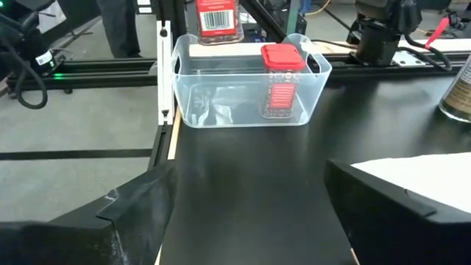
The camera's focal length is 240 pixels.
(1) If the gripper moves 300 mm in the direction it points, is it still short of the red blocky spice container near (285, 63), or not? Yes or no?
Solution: No.
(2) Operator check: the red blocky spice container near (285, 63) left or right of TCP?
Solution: right
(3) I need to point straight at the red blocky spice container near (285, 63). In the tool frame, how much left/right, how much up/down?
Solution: Right: 51 mm and up: 29 mm.
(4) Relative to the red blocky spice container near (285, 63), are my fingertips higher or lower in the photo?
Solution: Lower.
